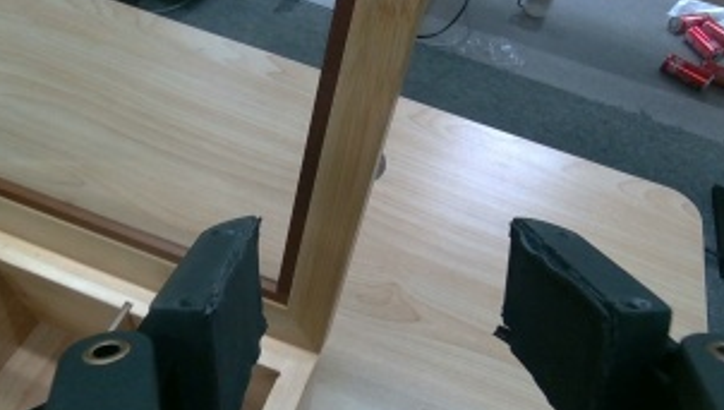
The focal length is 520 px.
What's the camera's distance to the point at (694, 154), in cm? 148.4 cm
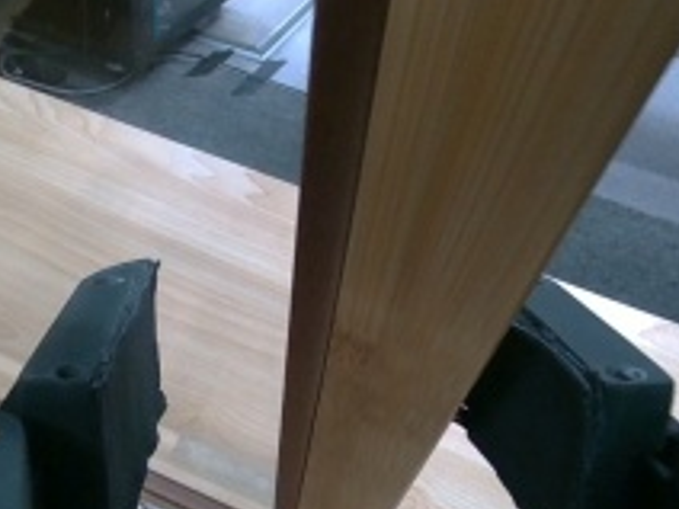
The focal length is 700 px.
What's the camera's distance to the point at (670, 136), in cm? 187.9 cm
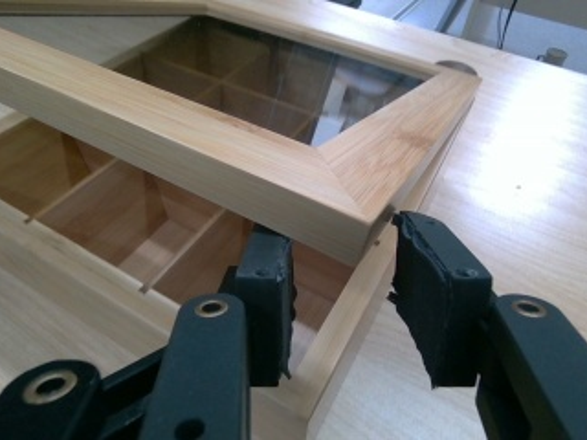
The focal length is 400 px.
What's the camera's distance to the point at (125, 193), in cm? 22.7 cm
